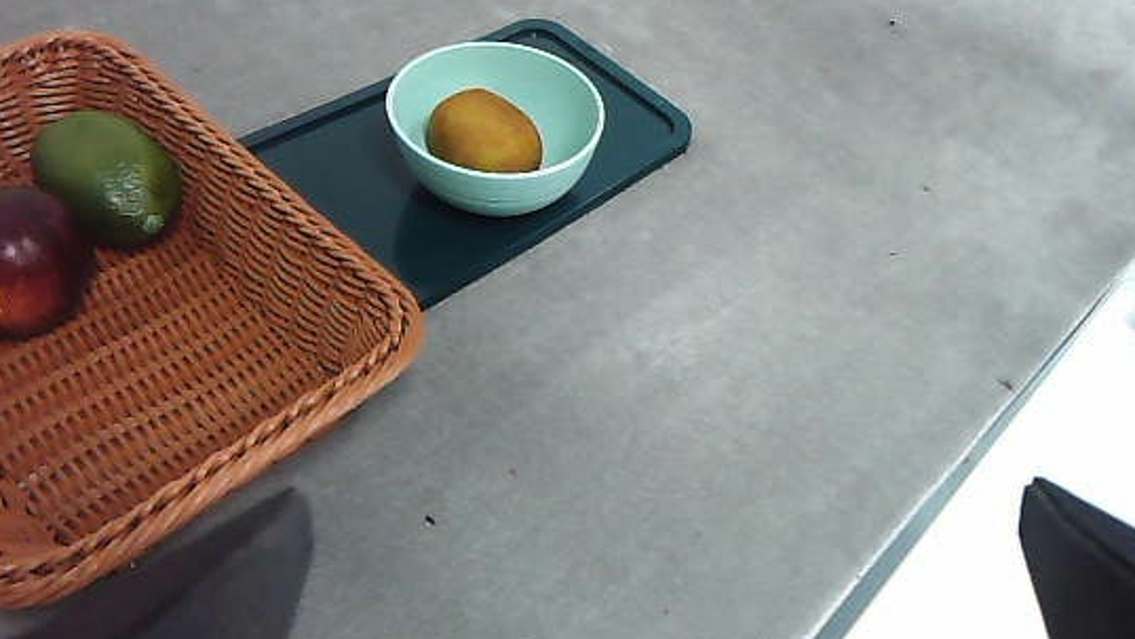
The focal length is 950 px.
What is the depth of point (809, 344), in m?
0.534
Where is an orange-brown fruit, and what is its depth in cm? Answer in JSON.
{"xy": [482, 127], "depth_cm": 53.6}
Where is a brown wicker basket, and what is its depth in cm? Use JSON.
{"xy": [193, 344], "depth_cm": 46.0}
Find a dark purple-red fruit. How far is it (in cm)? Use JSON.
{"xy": [22, 264], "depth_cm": 41.5}
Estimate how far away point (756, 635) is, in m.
0.418
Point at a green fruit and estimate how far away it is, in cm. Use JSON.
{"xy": [112, 176], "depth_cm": 45.6}
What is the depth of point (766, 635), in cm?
41.9
